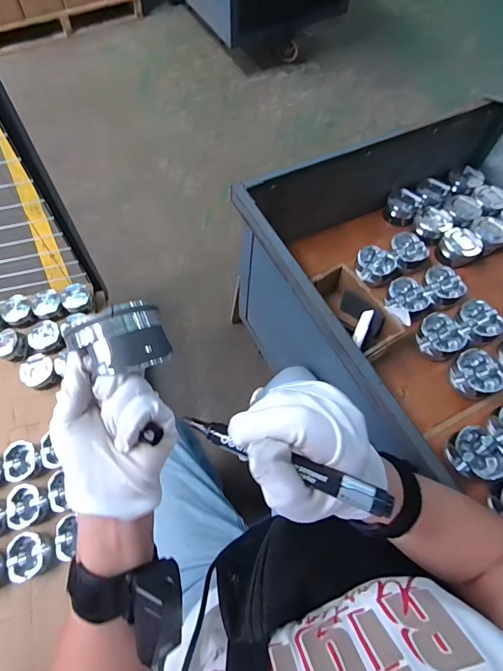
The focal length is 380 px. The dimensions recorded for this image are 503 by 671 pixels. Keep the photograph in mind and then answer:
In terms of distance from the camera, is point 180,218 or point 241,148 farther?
point 241,148

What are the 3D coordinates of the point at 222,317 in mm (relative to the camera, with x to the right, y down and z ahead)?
(-111, -70, 1343)

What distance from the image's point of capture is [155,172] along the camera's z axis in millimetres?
1608

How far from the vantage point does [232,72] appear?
1942 mm

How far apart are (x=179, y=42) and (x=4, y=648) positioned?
104.74 inches

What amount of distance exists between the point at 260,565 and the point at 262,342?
75.5cm

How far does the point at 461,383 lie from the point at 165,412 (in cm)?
64.2

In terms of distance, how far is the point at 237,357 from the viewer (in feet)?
4.47

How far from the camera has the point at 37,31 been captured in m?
1.97

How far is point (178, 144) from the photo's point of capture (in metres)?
1.74

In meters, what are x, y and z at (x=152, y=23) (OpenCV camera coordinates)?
(-0.606, -1.891, 2.118)

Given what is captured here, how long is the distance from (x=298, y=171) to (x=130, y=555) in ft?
2.40

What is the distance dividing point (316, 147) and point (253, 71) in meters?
0.64

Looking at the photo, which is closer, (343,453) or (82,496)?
(343,453)

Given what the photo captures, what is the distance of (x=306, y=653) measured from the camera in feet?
0.83

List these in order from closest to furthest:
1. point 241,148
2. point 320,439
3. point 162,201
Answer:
point 320,439, point 162,201, point 241,148

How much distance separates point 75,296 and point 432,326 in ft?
3.10

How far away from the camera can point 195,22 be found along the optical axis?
6.804ft

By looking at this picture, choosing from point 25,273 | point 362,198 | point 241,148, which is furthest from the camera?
point 241,148

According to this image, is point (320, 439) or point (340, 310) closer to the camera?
point (320, 439)

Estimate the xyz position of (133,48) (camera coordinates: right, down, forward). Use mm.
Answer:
(-697, -1684, 2056)

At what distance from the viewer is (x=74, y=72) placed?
1.99 m

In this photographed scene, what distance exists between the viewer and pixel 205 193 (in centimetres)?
157.0
